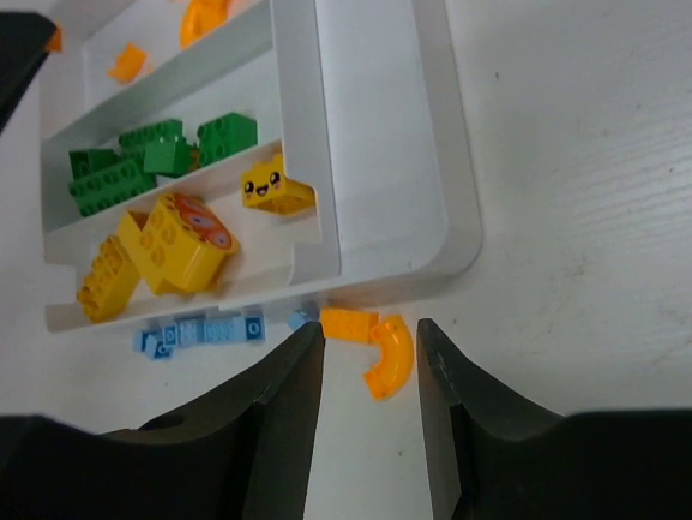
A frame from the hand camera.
A vertical line starts at the photo's centre and slides sideways. To reach a side edge without ever crossing the small blue brick located at [158, 350], which way should it slide, left or right?
A) left
B) right
Answer:
B
Which way, left or right, would the curved orange lego located at [387, 376] travel in the picture if someone kicked it straight away from the small blue brick located at [158, 350]?
A) left
B) right
Answer:
B
